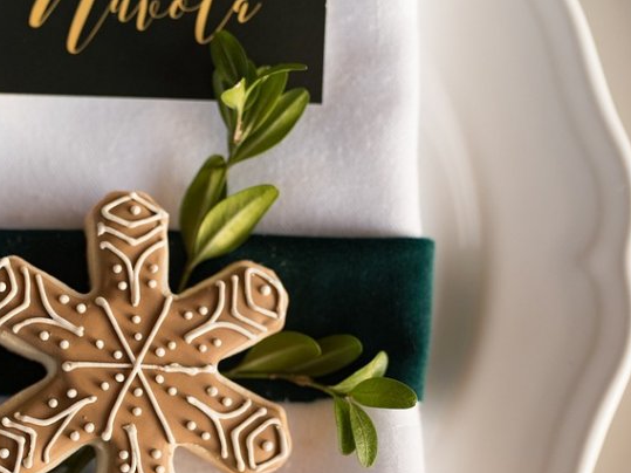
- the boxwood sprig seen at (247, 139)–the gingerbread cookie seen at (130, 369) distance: 6.4 cm
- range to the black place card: 31.7 cm
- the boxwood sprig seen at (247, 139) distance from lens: 30.8 cm
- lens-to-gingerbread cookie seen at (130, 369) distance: 29.9 cm
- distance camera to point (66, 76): 31.8 cm
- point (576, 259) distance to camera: 32.9 cm
